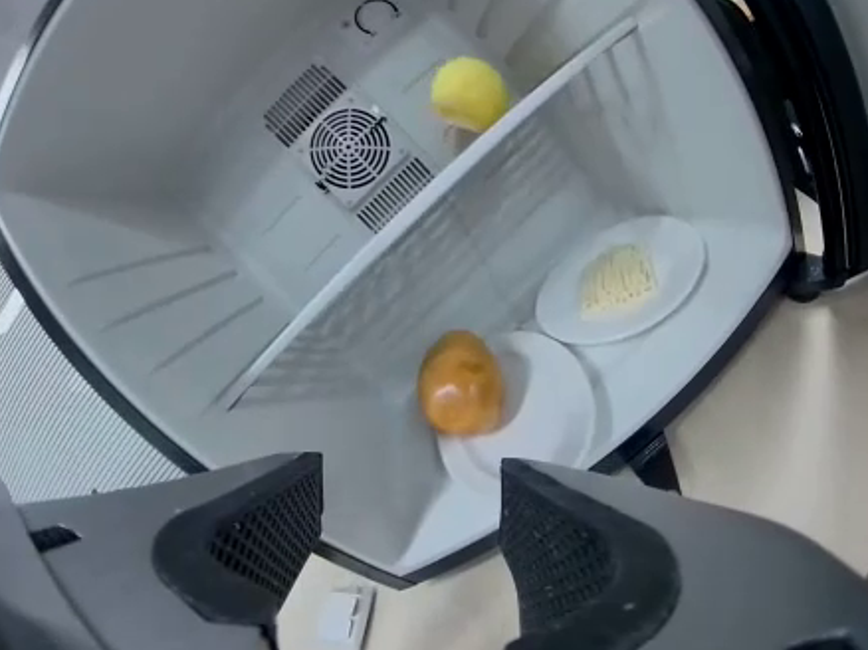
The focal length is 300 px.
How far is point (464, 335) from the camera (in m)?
0.24
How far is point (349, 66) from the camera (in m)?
0.24
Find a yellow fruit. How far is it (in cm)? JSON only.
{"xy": [466, 92], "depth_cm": 13.1}
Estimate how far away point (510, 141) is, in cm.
27.3
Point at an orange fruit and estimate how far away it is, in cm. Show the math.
Position in the image: (458, 383)
Edges: (417, 384), (502, 384)
Span in the image = 502 - 417 = 85 px
Actual span ≈ 6.3 cm
Distance from the camera = focal length × actual span / span in the image = 300 × 6.3 / 85 = 22.2 cm
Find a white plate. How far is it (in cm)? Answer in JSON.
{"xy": [547, 401], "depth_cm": 19.5}
